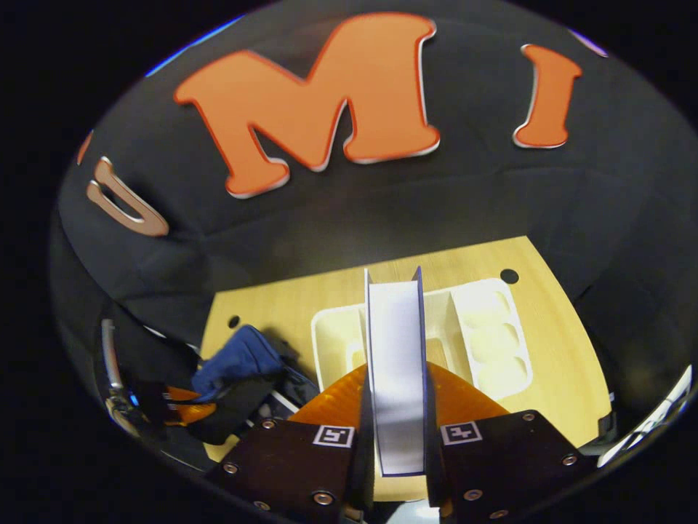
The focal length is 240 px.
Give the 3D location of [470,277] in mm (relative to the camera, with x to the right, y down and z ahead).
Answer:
(316, 46, 548)

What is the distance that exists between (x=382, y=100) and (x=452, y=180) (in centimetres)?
23.1

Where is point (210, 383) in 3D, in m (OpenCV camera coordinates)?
(-0.368, 0.332, 0.433)

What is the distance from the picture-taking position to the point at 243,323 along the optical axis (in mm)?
653

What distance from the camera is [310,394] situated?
39.8 cm

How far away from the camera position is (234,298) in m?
0.730

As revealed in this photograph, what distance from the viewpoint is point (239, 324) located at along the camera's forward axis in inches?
25.66

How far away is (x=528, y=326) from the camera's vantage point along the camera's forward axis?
0.409 meters

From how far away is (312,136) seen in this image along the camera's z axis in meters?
0.316

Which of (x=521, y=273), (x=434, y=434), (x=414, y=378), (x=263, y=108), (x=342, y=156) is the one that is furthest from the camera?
(x=521, y=273)

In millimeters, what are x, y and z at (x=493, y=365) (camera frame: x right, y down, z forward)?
(219, 187, 280)

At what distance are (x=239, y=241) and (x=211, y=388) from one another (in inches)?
16.53

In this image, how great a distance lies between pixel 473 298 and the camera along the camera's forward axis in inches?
13.55

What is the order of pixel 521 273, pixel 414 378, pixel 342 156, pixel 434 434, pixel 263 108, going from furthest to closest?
1. pixel 521 273
2. pixel 342 156
3. pixel 263 108
4. pixel 414 378
5. pixel 434 434

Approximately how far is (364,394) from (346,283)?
0.552 m

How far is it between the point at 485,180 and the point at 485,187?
0.023 metres

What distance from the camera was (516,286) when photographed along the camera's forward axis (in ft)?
1.603

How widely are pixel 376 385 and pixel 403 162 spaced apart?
38.9 cm

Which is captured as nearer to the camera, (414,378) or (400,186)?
(414,378)

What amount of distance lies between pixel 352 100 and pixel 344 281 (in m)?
0.512

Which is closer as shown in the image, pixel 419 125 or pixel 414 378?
pixel 414 378

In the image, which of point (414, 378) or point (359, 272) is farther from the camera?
point (359, 272)

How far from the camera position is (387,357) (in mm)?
108
